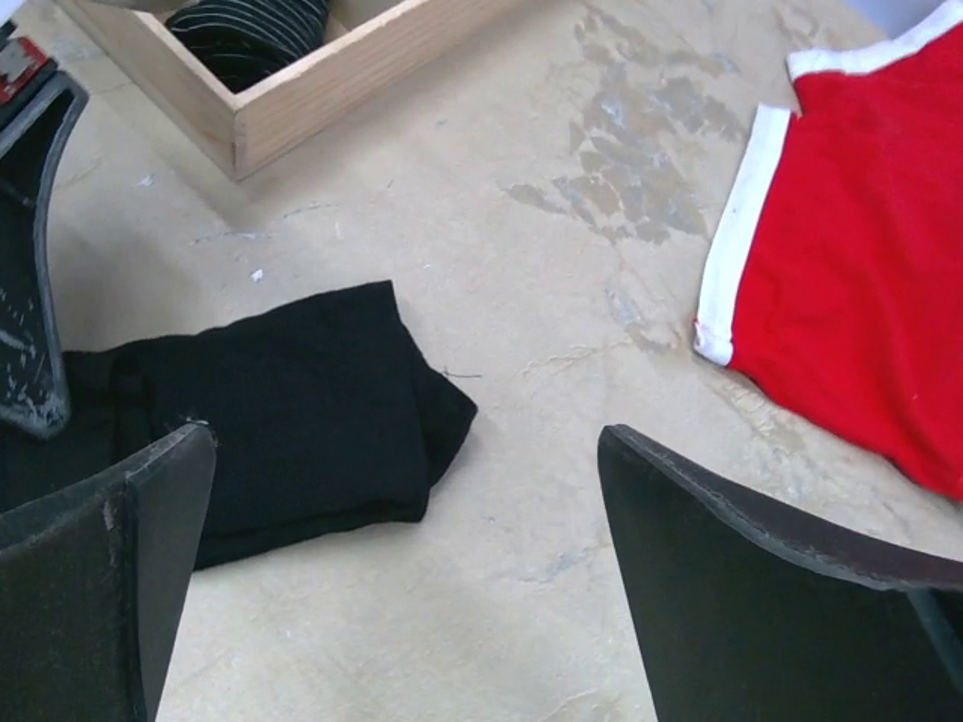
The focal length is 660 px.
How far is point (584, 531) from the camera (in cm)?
28.7
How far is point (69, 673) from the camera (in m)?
0.09
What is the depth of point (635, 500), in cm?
12.5
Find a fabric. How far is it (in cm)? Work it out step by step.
Location: (336, 417)
Endpoints: (202, 332), (251, 554)
Apparent size = √((251 − 202)² + (554 − 332)²) = 227 px
Real size ≈ 9.4 cm
Depth = focal length × real size ÷ apparent size = 660 × 9.4 ÷ 227 = 27.3 cm
